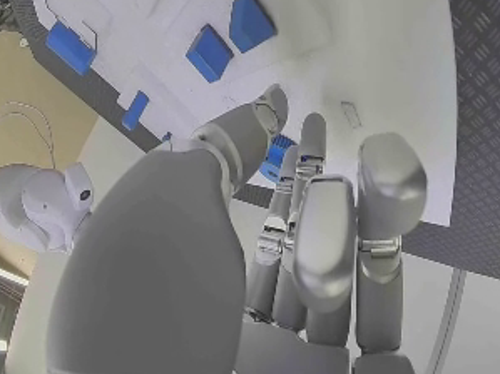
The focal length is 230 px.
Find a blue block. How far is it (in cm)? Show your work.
Pixel: (251, 25)
Opposite edges: (232, 3), (261, 42)
Apparent size = sqrt((261 - 232)**2 + (42 - 3)**2) = 49 px
Actual size ~ 1.9 cm
Depth = focal length * actual size / apparent size = 230 * 1.9 / 49 = 8.9 cm
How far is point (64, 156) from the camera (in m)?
1.397
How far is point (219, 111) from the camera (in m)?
0.204
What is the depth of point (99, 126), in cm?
149.9
